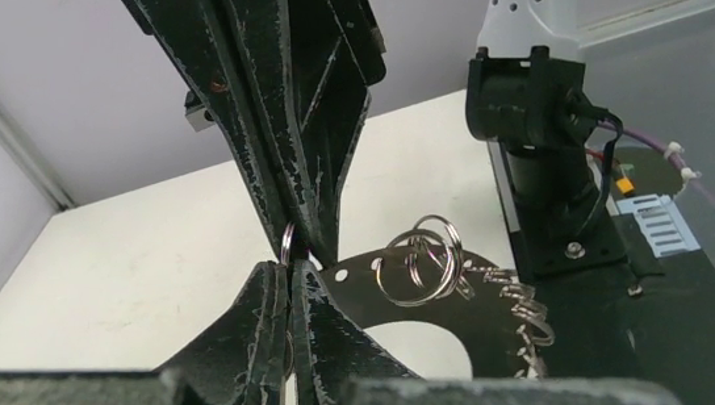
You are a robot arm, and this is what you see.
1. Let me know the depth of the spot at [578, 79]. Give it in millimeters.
432 mm
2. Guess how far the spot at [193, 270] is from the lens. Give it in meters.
0.612 m
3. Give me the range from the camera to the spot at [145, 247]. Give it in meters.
0.682 m
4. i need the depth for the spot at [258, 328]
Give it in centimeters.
9.5 cm
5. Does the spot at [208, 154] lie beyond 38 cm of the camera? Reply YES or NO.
YES
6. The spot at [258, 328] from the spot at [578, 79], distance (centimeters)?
39.6 cm
